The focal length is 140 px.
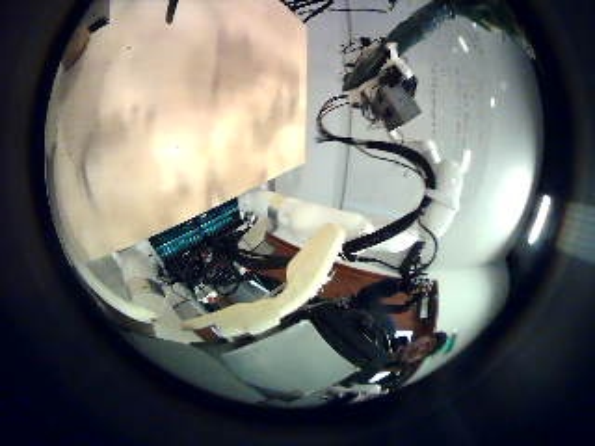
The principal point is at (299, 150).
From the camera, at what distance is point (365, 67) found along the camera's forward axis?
0.216 metres

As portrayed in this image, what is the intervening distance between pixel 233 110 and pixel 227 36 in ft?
0.751

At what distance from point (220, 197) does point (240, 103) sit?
295 mm

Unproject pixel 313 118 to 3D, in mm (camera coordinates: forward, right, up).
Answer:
(1206, 118, 284)

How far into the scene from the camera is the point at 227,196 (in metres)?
0.395

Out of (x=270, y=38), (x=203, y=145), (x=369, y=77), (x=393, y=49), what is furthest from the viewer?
(x=270, y=38)

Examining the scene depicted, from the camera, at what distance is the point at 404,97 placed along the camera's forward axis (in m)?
0.179

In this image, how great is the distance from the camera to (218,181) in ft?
1.191

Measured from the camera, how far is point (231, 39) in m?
0.320

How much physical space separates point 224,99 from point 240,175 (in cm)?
24.4

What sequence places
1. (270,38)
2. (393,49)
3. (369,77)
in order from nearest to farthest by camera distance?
(393,49) < (369,77) < (270,38)

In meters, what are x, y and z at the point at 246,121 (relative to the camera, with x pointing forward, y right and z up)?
(0.438, -0.174, 0.094)

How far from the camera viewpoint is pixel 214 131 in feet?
1.114

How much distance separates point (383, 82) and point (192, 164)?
0.437 m

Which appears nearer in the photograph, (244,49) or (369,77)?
(369,77)

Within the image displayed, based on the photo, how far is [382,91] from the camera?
19.4 cm

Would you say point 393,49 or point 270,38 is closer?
point 393,49

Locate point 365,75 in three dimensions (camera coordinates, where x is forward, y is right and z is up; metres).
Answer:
(0.225, 0.121, 0.138)

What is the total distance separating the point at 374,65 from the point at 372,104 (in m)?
0.071

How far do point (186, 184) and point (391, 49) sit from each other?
0.498m

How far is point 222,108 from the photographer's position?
351 mm

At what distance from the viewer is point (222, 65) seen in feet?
1.050

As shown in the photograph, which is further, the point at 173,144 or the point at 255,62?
the point at 255,62
